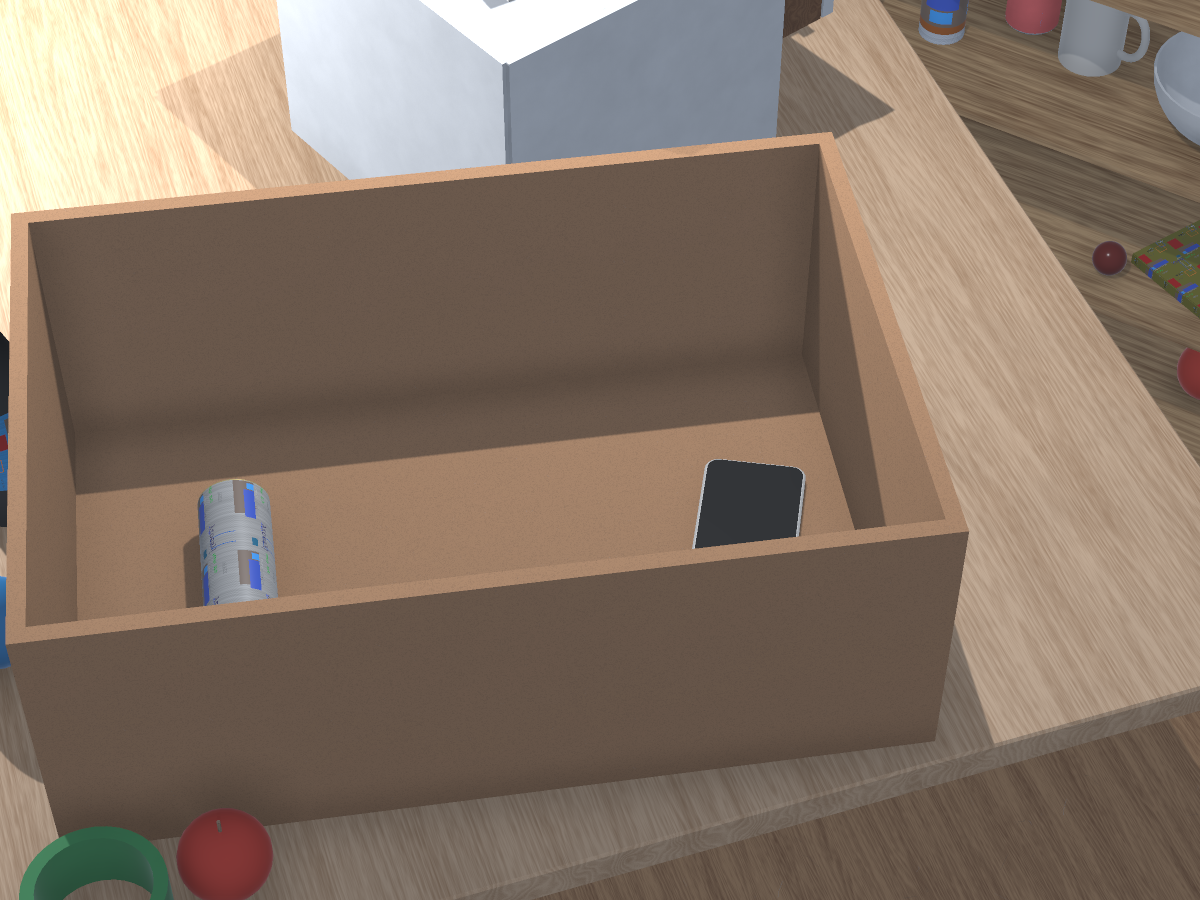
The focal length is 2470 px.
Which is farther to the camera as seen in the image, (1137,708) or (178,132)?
(178,132)

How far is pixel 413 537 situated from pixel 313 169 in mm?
441

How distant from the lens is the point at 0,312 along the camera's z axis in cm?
201.7

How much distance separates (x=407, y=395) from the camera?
194.5 centimetres

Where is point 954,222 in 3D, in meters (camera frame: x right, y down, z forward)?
(0.300, -0.193, 2.094)

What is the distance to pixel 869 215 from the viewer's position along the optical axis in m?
2.100

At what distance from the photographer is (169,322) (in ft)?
6.072

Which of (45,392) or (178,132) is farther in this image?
(178,132)

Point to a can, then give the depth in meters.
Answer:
(236, 543), 1.770 meters

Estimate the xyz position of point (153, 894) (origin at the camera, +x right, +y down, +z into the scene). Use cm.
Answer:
(-28.5, 28.3, 157.6)

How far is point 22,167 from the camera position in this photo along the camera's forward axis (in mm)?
2143

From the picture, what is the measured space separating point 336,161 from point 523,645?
698mm

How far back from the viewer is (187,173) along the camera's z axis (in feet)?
7.013

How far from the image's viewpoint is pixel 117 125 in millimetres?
2182

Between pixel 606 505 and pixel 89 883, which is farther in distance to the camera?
pixel 606 505

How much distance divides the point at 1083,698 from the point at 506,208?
0.547 metres

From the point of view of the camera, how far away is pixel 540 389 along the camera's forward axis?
1.952 meters

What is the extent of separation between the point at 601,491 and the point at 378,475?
0.562 feet
